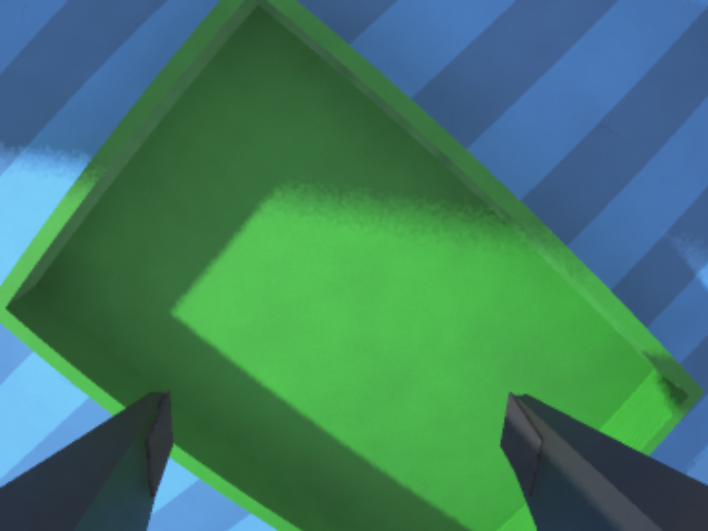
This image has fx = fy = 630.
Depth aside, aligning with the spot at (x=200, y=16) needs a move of 39mm left and 89mm up.
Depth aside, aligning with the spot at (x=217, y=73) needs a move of 33mm left and 71mm up.
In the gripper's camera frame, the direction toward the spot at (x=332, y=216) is up.
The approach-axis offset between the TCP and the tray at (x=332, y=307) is 81mm.
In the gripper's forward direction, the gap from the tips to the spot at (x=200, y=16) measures 85mm.
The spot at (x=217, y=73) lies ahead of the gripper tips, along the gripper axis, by 82mm.
